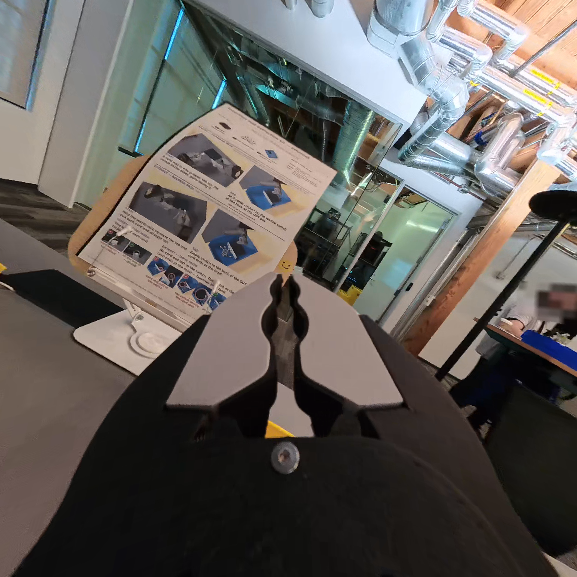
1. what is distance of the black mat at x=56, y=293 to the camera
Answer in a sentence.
Along the camera's viewing axis, the black mat at x=56, y=293 is 49.7 centimeters out.
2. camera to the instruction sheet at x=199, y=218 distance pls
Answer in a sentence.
As far as I can tell, the instruction sheet at x=199, y=218 is 41.6 centimeters from the camera.
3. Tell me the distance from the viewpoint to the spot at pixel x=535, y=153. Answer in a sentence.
Relative to the camera, the spot at pixel x=535, y=153 sits at a depth of 250.3 centimeters.
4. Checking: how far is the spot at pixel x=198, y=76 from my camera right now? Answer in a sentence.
Relative to the camera, the spot at pixel x=198, y=76 sits at a depth of 407.5 centimeters.
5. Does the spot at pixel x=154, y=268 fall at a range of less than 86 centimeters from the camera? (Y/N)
Y
